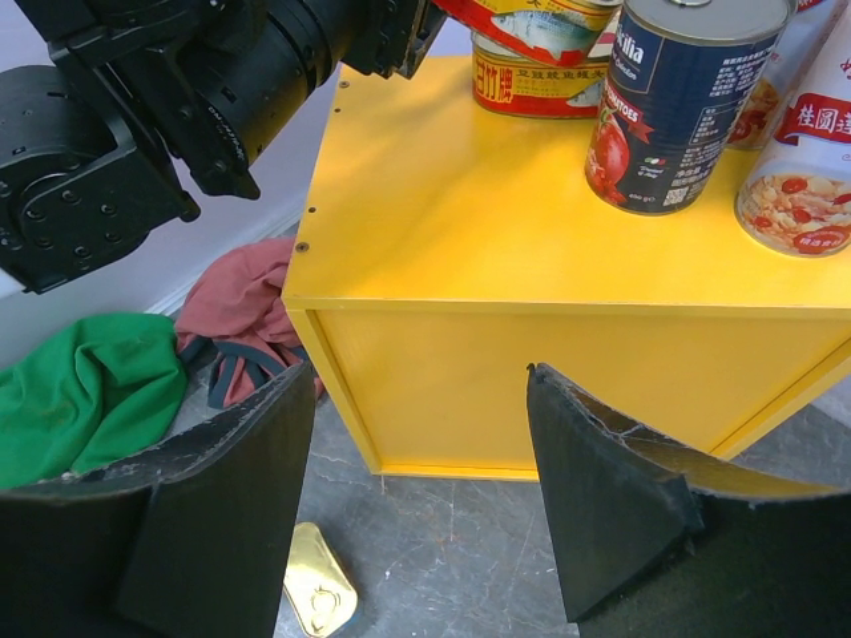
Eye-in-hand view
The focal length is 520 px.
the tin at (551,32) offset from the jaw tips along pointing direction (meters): 0.224
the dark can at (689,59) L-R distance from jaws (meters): right by 0.120
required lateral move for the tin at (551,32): right
